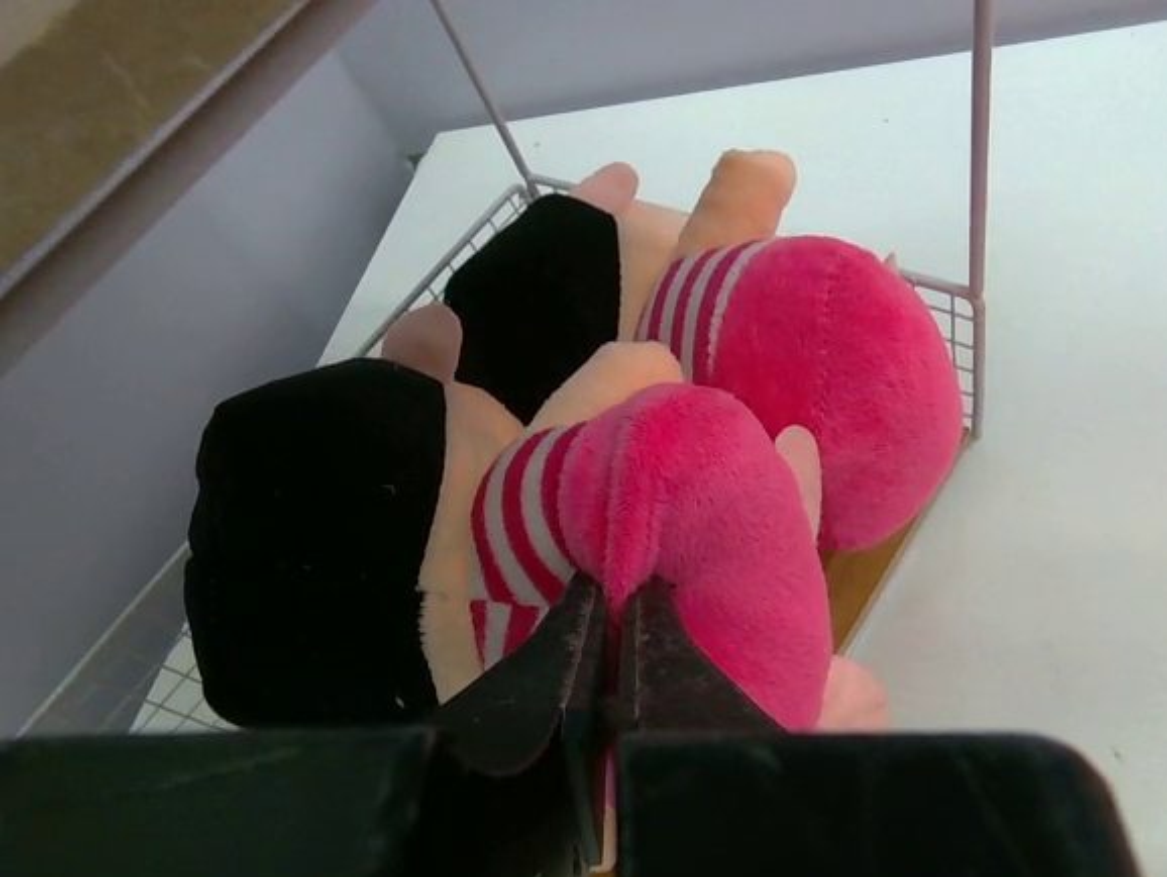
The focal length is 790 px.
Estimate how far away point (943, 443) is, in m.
0.210
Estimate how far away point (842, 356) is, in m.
0.194
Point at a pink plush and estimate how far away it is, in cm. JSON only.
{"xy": [800, 324], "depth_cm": 19.7}
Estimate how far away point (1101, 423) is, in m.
0.283
